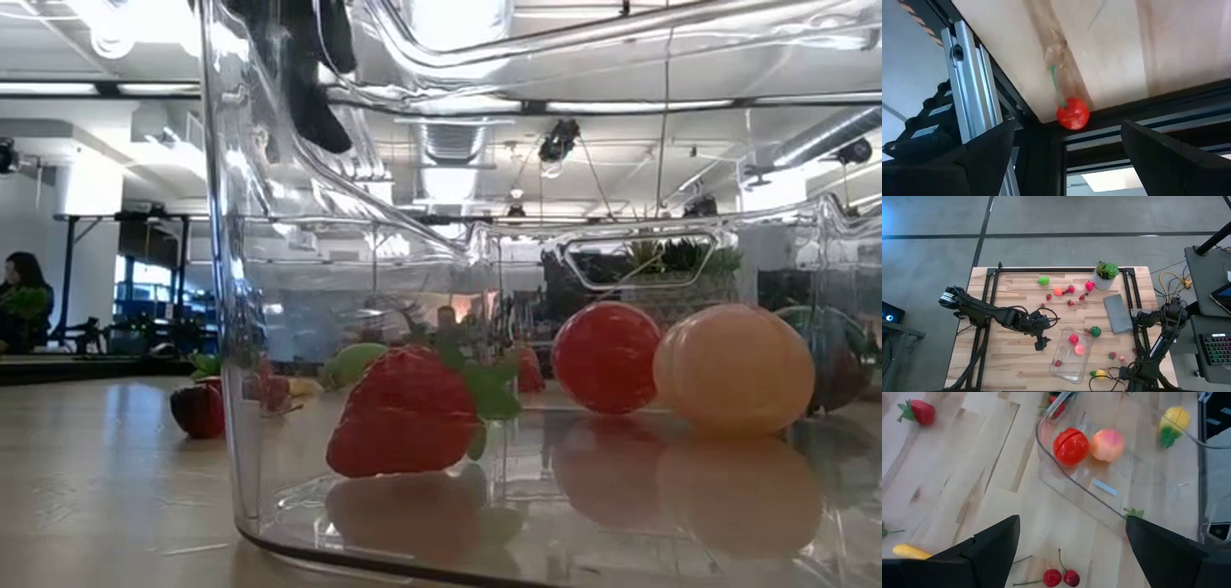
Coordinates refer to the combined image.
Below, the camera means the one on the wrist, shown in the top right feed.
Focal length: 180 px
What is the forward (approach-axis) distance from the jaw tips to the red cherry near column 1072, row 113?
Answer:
36mm
